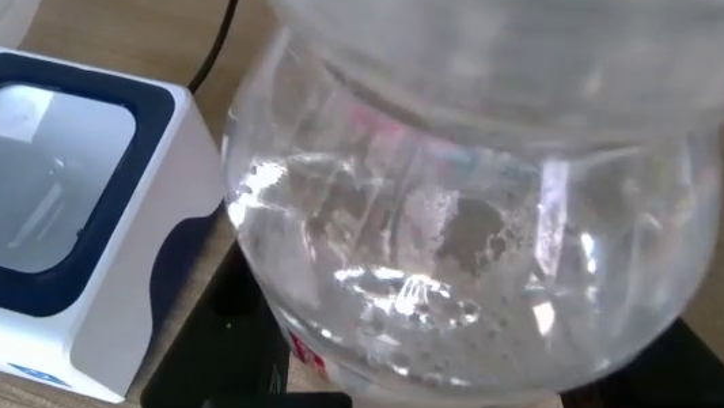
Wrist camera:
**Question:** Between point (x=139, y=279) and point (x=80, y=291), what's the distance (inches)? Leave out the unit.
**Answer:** 0.8

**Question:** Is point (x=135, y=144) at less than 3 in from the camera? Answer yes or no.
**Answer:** No.

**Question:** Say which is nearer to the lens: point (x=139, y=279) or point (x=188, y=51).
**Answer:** point (x=139, y=279)

